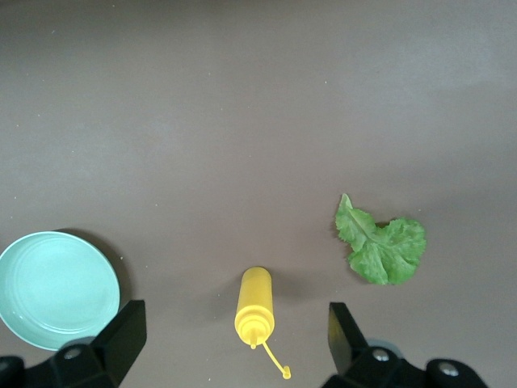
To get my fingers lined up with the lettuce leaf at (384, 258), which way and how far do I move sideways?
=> That's 210 mm right.
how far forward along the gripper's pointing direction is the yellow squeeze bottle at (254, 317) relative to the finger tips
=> 187 mm more.
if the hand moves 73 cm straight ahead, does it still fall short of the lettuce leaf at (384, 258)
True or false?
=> false
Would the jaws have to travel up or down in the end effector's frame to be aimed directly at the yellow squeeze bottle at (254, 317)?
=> Move the gripper down.
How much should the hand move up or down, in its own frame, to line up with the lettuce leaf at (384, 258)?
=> Shift 77 mm down.
